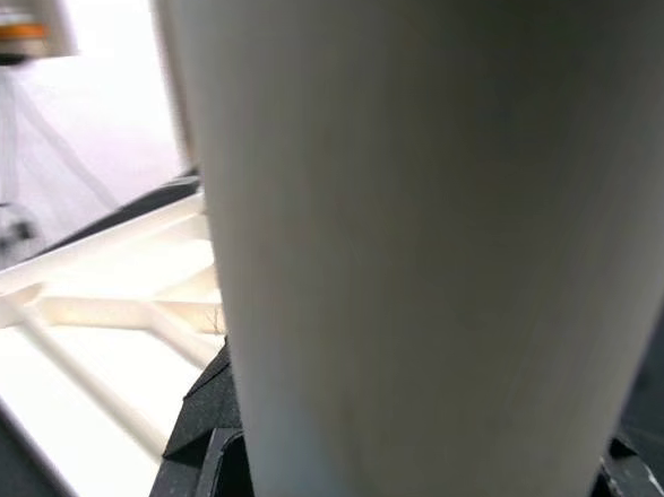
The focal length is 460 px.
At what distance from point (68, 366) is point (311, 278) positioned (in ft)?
0.933

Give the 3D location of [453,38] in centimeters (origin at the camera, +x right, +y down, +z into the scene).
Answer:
(1.0, -1.7, 3.6)

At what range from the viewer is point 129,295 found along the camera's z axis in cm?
33.3

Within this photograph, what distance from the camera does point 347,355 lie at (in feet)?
0.167

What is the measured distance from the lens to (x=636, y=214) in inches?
1.71

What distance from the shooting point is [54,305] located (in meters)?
0.326

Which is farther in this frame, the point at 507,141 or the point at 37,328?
the point at 37,328

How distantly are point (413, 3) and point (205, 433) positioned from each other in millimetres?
62

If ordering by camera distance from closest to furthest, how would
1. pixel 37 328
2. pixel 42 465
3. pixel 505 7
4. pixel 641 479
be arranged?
pixel 505 7 < pixel 641 479 < pixel 42 465 < pixel 37 328

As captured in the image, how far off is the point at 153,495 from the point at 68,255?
360mm

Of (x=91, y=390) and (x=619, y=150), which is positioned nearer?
(x=619, y=150)

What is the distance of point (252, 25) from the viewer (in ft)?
0.134

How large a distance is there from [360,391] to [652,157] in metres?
0.037

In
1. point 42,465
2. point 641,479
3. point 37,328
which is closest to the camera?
point 641,479

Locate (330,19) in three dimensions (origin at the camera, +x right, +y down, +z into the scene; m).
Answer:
(0.000, -0.019, 0.038)

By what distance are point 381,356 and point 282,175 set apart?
0.022 meters

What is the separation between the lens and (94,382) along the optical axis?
0.266 metres

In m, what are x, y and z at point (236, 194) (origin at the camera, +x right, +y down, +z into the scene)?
(-0.010, -0.006, 0.049)

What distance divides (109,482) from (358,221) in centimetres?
22.7

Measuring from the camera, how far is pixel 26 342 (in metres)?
0.294

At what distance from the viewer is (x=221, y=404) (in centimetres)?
7.2

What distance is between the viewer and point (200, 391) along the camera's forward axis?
7.6 centimetres

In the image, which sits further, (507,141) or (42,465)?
(42,465)
